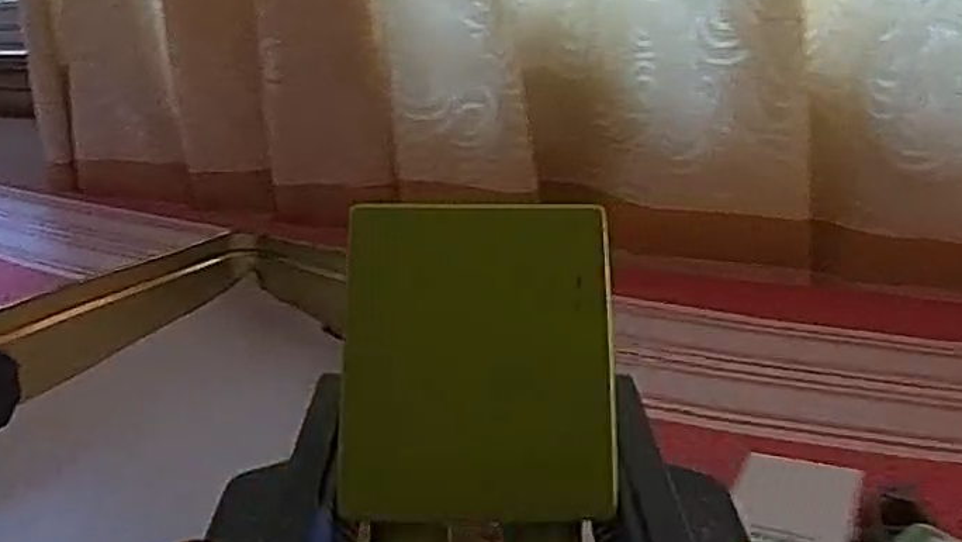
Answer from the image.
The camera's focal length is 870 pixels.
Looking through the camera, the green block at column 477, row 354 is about 3.8 inches away.
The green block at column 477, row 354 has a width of 1.2 inches.
